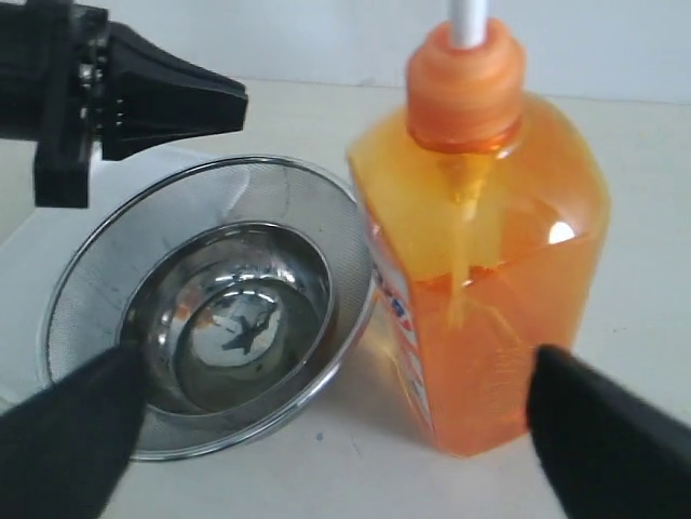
Input: The spot at pixel 644,317 further away than the spot at pixel 463,430? (yes/no)
Output: yes
Input: How do the spot at pixel 50,163 and the spot at pixel 651,221 compare, which is closer to the camera? Reply in plain English.
Output: When the spot at pixel 50,163 and the spot at pixel 651,221 are compared by distance to the camera, the closer is the spot at pixel 50,163.
Input: closer to camera: the spot at pixel 538,489 or the spot at pixel 107,234? Reply in plain English.
Output: From the camera's viewpoint, the closer of the spot at pixel 538,489 and the spot at pixel 107,234 is the spot at pixel 538,489.
Input: Say the depth of the spot at pixel 350,191. Reply in plain English.
Output: The z-distance from the camera to the spot at pixel 350,191 is 0.368 m.
Input: I want to know how far the spot at pixel 651,221 is from the spot at pixel 463,430. Reply in plain English.
Output: The spot at pixel 463,430 lies at a distance from the spot at pixel 651,221 of about 0.232 m.
Input: Estimate the distance that separates the spot at pixel 538,489 and the spot at pixel 107,234. Reply in plain English.
Output: The distance of the spot at pixel 538,489 from the spot at pixel 107,234 is about 0.322 m.
